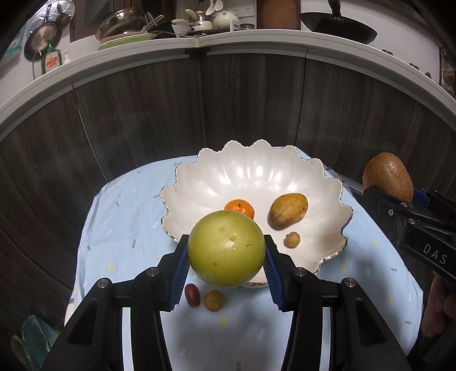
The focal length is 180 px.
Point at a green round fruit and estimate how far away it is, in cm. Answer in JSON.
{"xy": [226, 249], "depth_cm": 8.3}
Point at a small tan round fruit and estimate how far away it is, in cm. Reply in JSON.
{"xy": [214, 300], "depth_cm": 17.8}
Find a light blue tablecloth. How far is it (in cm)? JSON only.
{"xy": [119, 216], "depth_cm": 29.0}
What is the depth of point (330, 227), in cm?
22.7
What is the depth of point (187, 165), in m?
0.300
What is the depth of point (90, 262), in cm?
21.1
